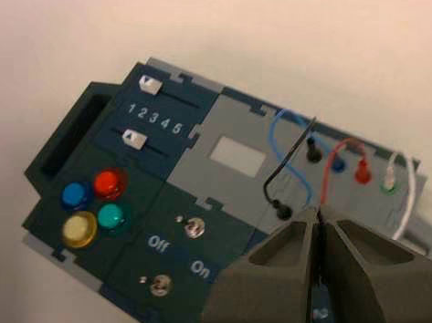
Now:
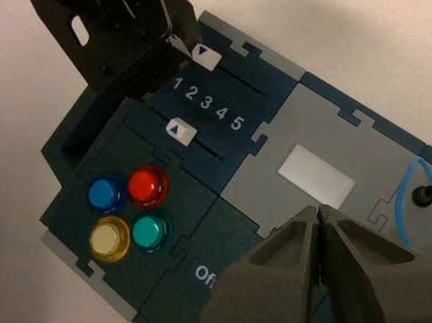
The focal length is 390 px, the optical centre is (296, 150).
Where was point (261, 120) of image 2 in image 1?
[195, 123]
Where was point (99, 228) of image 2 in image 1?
[70, 222]
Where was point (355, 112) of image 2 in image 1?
[262, 107]
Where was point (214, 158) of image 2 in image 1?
[160, 155]
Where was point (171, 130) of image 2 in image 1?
[126, 137]
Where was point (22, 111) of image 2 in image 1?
[6, 165]
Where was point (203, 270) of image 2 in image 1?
[155, 239]
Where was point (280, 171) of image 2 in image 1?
[211, 156]
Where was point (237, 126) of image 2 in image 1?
[177, 130]
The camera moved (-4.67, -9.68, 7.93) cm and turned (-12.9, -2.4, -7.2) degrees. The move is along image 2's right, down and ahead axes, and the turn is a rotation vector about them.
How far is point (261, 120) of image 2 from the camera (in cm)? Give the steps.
Match in image 1: (195, 123)
Lens distortion: small
Without the rotation = (195, 123) rotated by (12.9, 2.4, 7.2) degrees = (218, 21)
Shift in y = 21 - 120 = -99 px
Pixels from centre = 21 - 150 = -129 px
Depth = (focal length * move down - pixels from centre * move ahead) / shift = (390 * (-9.68) - (-129) * 7.93) / (-99) = (-3775.2 - (-1022.97)) / (-99) = -2752.23 / (-99) = 27.8 cm
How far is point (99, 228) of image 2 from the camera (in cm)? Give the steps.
Match in image 1: (70, 222)
Lens distortion: small
Without the rotation = (70, 222) rotated by (12.9, 2.4, 7.2) degrees = (91, 106)
Shift in y = 106 - 228 = -122 px
Pixels from centre = 106 - 150 = -44 px
Depth = (focal length * move down - pixels from centre * move ahead) / shift = (390 * (-9.68) - (-44) * 7.93) / (-122) = (-3775.2 - (-348.92)) / (-122) = -3426.28 / (-122) = 28.1 cm
